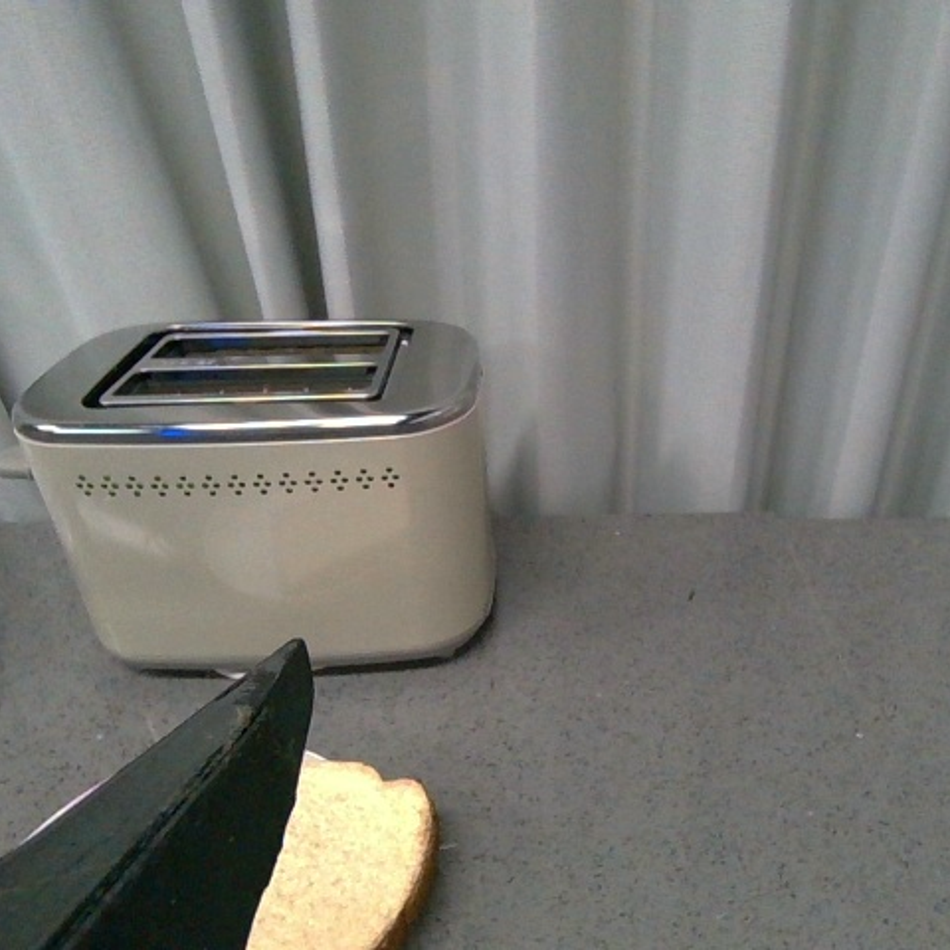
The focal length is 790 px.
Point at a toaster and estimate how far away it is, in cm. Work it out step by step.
Pixel: (256, 495)
Endpoints: (43, 499), (485, 491)
Span in pixels = sqrt((485 - 43)**2 + (499 - 491)**2) = 442 px
True span ~ 23.7 cm
Depth = focal length * true span / span in pixels = 790 * 23.7 / 442 = 42.4 cm
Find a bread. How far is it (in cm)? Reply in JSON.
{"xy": [347, 861], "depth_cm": 35.0}
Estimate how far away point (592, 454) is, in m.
0.658
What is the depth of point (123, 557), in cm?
43.4
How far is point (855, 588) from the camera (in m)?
0.563
